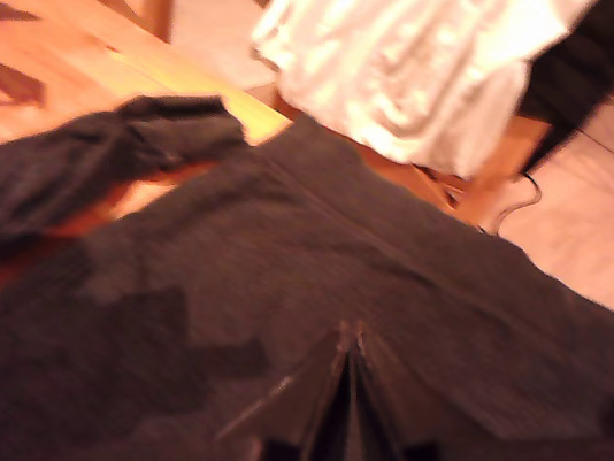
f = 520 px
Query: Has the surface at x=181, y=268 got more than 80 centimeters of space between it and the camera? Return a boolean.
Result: False
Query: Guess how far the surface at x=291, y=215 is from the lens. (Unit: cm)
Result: I'd say 38.3 centimeters.
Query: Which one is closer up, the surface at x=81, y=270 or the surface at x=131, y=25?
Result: The closer one is the surface at x=81, y=270.
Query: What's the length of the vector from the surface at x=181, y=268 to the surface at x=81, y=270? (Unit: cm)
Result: Just about 6.0 centimeters.
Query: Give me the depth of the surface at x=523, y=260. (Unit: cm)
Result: Somewhere near 38.1 centimeters.
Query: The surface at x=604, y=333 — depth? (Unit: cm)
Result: It's roughly 35.6 centimeters from the lens.
